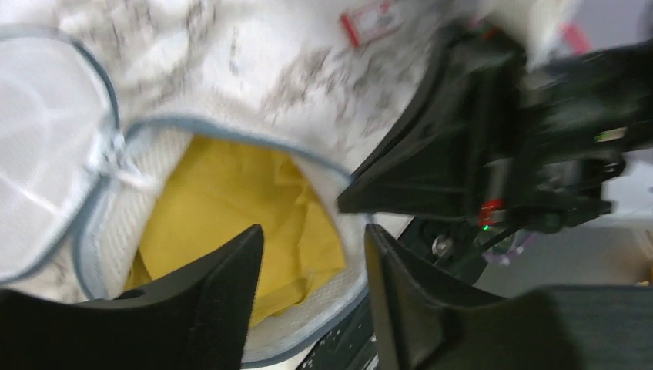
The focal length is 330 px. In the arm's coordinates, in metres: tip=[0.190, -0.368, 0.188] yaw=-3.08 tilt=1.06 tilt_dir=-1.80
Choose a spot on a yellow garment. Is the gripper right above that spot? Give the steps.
Yellow garment: pixel (236, 186)
Where the gripper would land: (234, 229)
Gap right in the picture ~ -0.015 m
Gap up in the picture ~ 0.030 m
Picture right, in the arm's axes = (cos(yaw), sin(yaw)) = (cos(-3.08), sin(-3.08)) = (-0.998, -0.062)
Picture up, in the arm's axes = (-sin(yaw), cos(yaw)) = (0.062, -0.998)
Move = gap right * picture right + gap up * picture up = -0.015 * (-0.998, -0.062) + 0.030 * (0.062, -0.998) = (0.017, -0.029) m
Target = tip + move = (0.190, -0.368) + (0.017, -0.029) = (0.207, -0.397) m
Distance to move = sqrt(0.017**2 + (-0.029)**2) = 0.034 m
Lined up (within 0.02 m)? 0.034 >= 0.02, so no
